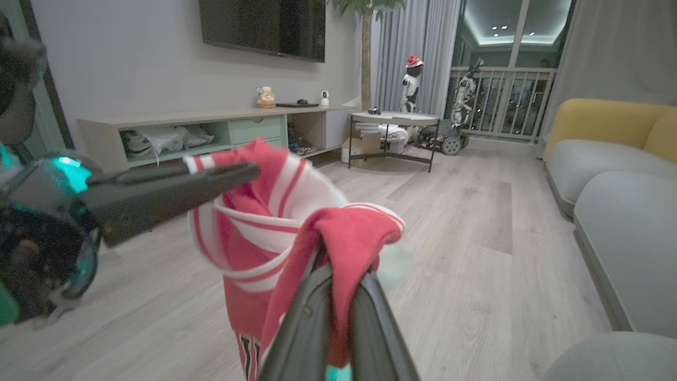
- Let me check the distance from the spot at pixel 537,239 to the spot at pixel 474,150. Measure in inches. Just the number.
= 92.1
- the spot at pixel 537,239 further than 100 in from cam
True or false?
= False
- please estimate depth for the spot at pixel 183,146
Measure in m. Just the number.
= 1.477
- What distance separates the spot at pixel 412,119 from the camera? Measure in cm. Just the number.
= 212.9
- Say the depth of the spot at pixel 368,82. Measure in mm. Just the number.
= 2834
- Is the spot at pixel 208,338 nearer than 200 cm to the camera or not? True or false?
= True
